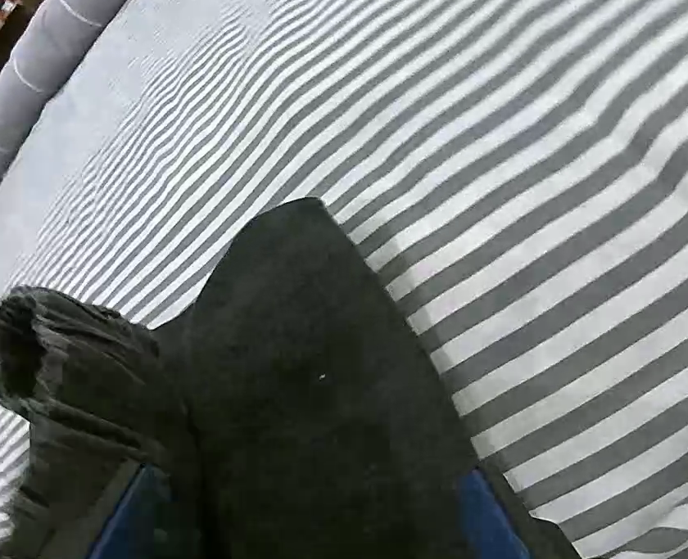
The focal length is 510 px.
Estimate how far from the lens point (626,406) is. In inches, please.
Approximately 5.6in.
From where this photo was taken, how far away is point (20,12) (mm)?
Roughly 2133mm.
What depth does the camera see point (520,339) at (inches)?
That's 6.8in.
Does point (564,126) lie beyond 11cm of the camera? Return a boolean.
True
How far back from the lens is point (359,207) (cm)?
It's about 24.3cm away.
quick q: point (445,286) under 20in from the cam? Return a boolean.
True
